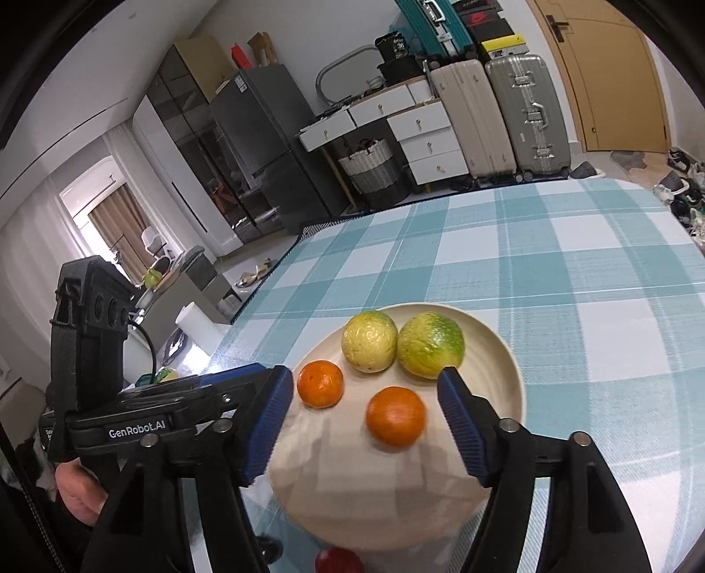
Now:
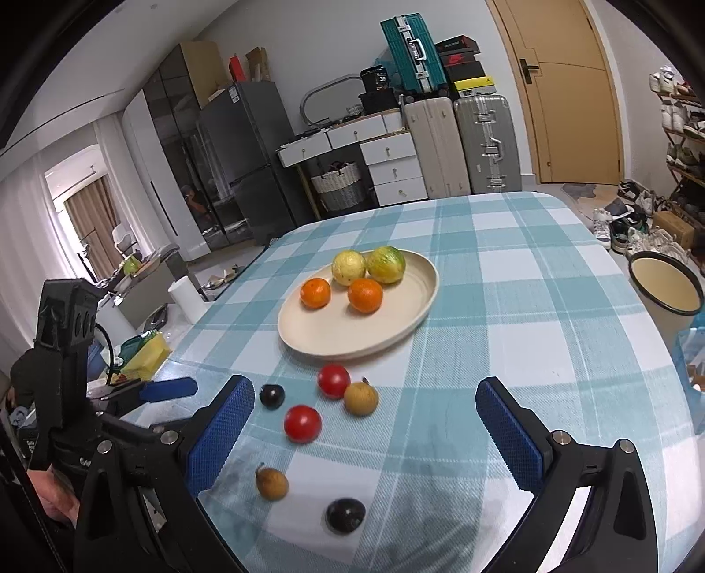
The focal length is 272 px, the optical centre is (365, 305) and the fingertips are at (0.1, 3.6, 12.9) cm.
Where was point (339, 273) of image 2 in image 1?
[352, 360]
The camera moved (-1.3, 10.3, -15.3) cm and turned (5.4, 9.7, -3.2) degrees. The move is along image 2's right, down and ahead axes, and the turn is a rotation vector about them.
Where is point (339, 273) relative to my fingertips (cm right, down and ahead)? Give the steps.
Same point in image 1: (352, 360)
Lens distortion: small
Without the rotation = (352, 360) rotated by (-5.4, -9.7, 3.2) degrees = (300, 387)
Parallax in y = 387 - 273 = 114 px
Pixels from centre = 387 - 305 = 82 px
Depth = (focal length × move down - pixels from centre × move ahead) / parallax = (272 × 10.3 - 82 × (-15.3)) / 114 = (2801.6 - (-1254.6)) / 114 = 4056.2 / 114 = 35.6 cm
Right of the camera = (x - centre x) × depth / focal length = (339 - 365) × 35.6 / 272 = -3.4 cm
Down from the camera = (y - centre y) × depth / focal length = (273 - 305) × 35.6 / 272 = -4.2 cm
From the fingertips = (right, down, depth) - fingertips = (-3.4, -4.2, 35.6) - (0.1, 3.6, 12.9) = (-3.5, -7.8, 22.7) cm
Between the fingers? no
